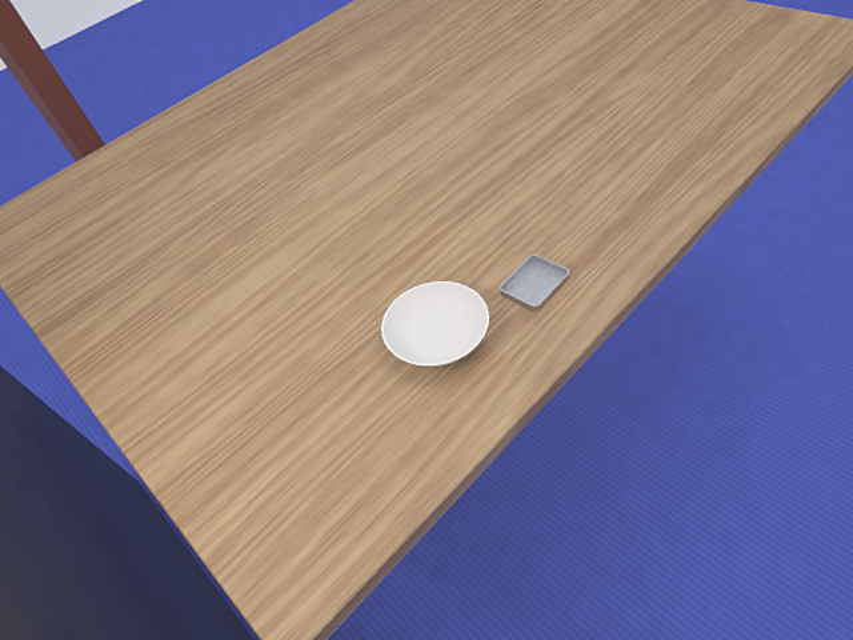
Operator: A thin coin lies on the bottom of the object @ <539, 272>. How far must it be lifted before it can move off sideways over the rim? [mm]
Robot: 9
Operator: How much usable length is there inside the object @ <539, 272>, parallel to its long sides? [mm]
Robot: 76
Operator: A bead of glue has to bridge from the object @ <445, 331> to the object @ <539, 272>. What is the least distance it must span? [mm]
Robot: 43
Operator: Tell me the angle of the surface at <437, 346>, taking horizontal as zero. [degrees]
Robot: 0
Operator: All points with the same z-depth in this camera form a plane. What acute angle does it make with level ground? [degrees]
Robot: 41
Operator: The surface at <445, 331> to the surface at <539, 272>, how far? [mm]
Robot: 157
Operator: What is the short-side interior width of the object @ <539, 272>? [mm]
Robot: 59
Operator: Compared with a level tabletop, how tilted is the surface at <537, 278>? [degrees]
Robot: 0
